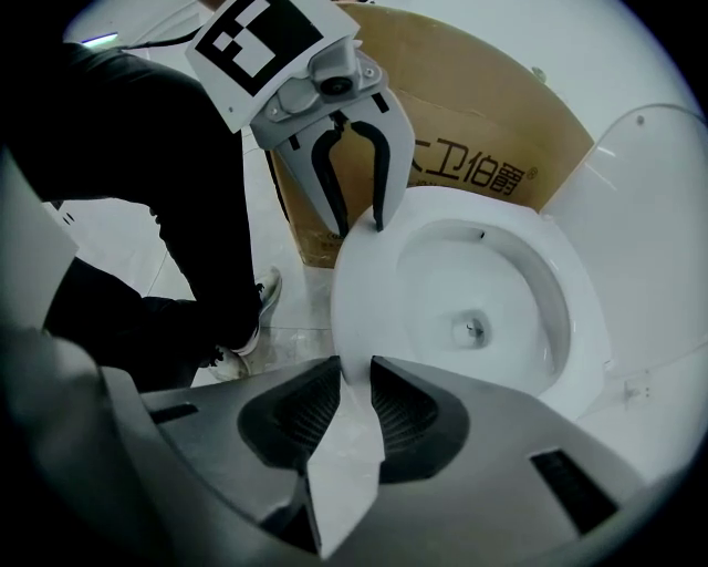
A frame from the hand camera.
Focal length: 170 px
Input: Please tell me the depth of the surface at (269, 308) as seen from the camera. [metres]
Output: about 0.568 m
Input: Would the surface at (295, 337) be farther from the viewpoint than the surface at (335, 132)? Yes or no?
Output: yes
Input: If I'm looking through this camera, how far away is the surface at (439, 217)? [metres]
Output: about 0.182 m
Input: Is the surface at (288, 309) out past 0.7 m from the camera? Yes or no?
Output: no
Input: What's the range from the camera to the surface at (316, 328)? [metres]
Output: about 0.549 m
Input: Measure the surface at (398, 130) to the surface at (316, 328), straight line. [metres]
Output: about 0.555 m
